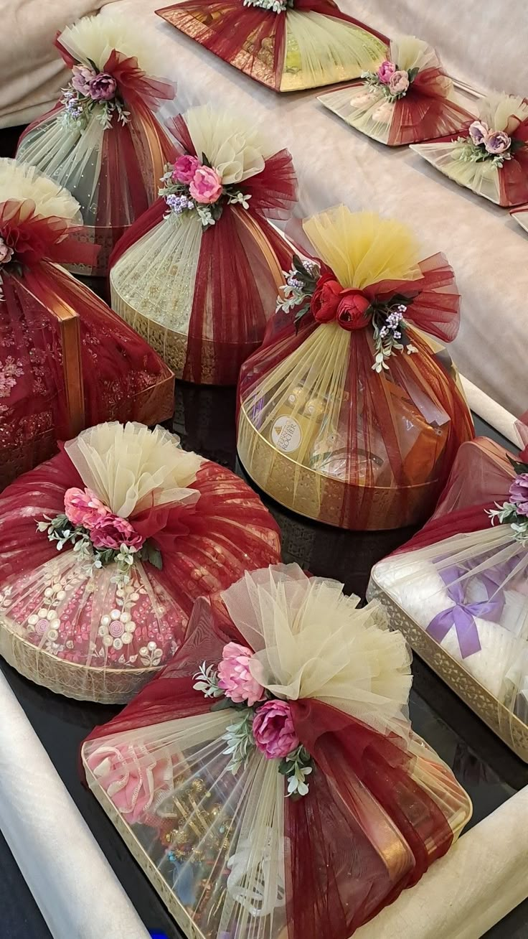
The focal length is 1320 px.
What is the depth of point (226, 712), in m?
1.442
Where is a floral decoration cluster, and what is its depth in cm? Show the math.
Location: (255, 717)
Opposite edges: (204, 663), (305, 792)
Size in the image = √((305 − 204)² + (792 − 663)²) = 164 px
Real size ≈ 17.4 cm
Distance from the camera = focal length × real size / size in the image = 1320 × 17.4 / 164 = 140.0 cm
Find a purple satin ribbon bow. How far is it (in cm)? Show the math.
Location: (465, 610)
Opposite edges: (460, 654), (485, 572)
Size in the image = √((485 − 460)² + (654 − 572)²) = 86 px
Real size ≈ 10.6 cm
Distance from the camera = focal length × real size / size in the image = 1320 × 10.6 / 86 = 162.7 cm
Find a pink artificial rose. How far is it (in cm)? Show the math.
Location: (131, 778)
Opposite edges: (97, 749), (158, 800)
Size in the image = √((158 − 97)² + (800 − 749)²) = 80 px
Real size ≈ 8.8 cm
Distance from the camera = focal length × real size / size in the image = 1320 × 8.8 / 80 = 145.2 cm
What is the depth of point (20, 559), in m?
1.625
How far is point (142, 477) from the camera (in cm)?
159.2
